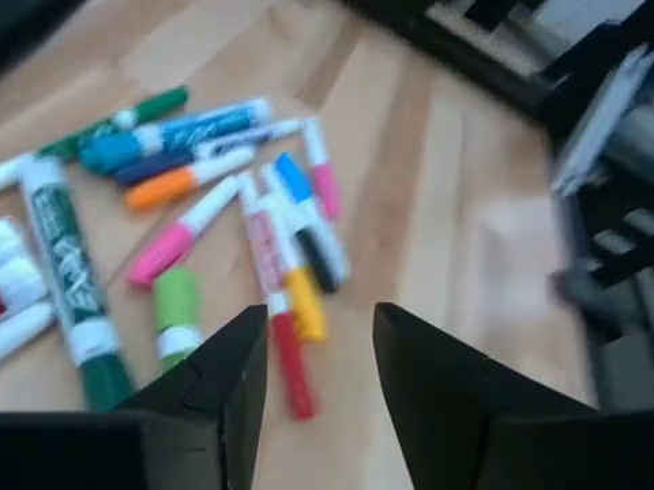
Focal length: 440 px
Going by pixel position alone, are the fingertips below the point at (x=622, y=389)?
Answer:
No
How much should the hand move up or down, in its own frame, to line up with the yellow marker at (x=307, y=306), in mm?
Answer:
43 mm down
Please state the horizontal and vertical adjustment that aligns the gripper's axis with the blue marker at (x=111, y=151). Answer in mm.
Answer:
95 mm to the left / 27 mm up
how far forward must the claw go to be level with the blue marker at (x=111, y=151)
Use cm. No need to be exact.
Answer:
Approximately 12 cm
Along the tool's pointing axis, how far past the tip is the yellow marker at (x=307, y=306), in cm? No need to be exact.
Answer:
Approximately 9 cm
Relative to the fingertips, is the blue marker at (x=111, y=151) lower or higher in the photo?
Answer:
Higher
